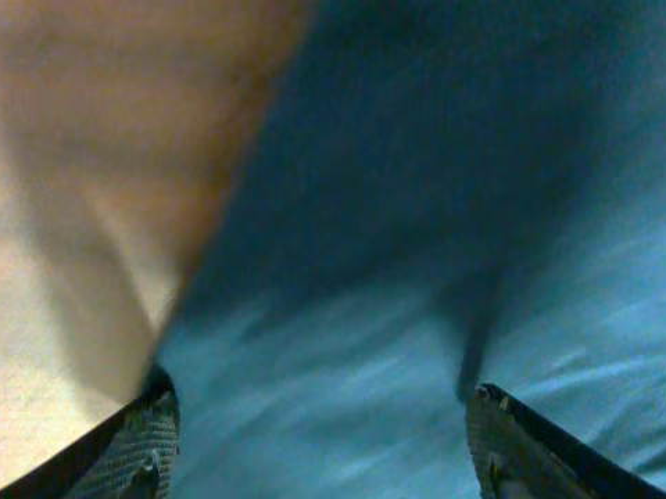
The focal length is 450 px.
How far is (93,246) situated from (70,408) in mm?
38

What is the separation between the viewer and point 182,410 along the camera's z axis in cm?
9.6

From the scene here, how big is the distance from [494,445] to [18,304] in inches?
3.62

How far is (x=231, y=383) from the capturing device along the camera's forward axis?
95 mm

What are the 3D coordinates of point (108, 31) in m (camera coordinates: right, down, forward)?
(-0.034, -0.033, 0.067)

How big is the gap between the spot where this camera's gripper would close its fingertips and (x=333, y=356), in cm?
1.2

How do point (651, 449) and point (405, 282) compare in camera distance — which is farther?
point (651, 449)

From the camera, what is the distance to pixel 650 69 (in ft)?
0.262

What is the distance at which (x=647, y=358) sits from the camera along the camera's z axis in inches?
4.19

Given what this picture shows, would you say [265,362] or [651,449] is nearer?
[265,362]

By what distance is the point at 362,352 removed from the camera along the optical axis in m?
0.096

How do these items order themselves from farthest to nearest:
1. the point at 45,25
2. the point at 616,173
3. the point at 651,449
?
the point at 651,449
the point at 616,173
the point at 45,25

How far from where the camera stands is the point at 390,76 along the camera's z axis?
2.95 inches

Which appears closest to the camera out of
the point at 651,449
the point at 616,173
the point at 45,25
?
the point at 45,25

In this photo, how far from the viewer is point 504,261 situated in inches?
3.60

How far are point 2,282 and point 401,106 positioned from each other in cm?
7.8

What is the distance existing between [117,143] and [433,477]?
0.342ft

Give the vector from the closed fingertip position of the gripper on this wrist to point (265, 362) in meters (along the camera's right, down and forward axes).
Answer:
(-0.011, -0.010, -0.002)

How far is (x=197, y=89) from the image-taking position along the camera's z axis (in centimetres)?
7.2

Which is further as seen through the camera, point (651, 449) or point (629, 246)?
point (651, 449)

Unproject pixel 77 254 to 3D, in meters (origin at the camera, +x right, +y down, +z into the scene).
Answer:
(-0.046, 0.001, 0.080)

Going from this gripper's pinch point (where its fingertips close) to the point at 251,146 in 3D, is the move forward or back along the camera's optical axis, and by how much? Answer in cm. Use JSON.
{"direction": "back", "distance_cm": 1.8}

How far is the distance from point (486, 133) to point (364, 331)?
0.045 metres

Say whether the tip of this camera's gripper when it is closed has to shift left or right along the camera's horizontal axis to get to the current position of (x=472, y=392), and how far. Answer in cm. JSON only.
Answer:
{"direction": "right", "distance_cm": 3.5}

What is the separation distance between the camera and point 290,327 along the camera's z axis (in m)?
0.091

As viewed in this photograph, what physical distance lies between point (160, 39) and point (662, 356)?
0.126 m

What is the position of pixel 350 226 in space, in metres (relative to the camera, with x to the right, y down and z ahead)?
(0.003, -0.004, 0.084)
